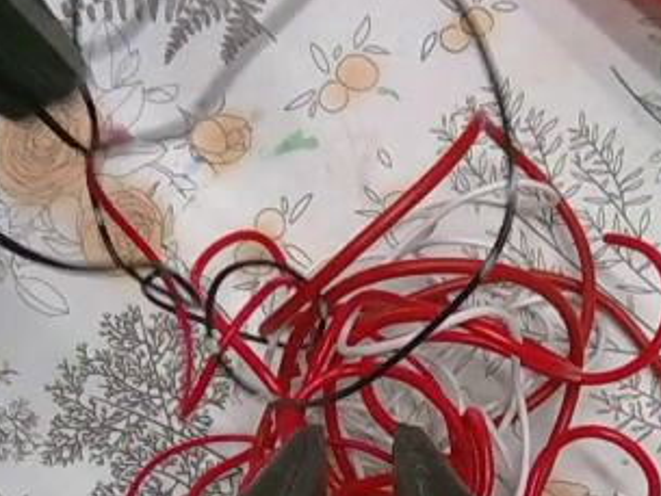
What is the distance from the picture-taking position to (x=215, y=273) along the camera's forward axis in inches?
9.52

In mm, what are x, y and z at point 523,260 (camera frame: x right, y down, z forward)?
(51, 4, 223)

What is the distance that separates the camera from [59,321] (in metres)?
0.249

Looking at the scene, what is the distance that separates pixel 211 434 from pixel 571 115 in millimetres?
130

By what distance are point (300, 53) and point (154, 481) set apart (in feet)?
0.427

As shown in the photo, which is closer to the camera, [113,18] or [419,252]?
[419,252]

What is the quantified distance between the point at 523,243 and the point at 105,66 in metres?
0.141

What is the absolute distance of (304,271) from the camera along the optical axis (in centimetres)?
23.6

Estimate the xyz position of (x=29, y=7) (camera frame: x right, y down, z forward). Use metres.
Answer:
(-0.043, -0.034, 0.127)

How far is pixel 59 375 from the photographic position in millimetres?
243

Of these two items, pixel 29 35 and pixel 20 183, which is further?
pixel 20 183

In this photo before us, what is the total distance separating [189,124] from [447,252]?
0.088m

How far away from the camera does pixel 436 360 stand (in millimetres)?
209

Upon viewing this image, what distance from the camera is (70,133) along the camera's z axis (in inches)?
10.56

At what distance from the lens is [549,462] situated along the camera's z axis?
0.618 feet

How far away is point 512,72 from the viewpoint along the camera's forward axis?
0.241m

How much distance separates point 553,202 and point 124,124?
130mm

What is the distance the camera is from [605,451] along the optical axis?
0.665ft

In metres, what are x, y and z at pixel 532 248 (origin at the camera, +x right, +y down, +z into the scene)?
(0.053, 0.000, 0.224)

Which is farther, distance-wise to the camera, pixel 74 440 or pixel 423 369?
pixel 74 440

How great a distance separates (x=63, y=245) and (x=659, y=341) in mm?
169

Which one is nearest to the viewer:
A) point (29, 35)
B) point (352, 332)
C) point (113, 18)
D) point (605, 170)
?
point (29, 35)

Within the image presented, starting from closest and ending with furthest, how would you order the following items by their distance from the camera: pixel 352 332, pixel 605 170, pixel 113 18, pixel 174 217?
pixel 352 332
pixel 605 170
pixel 174 217
pixel 113 18
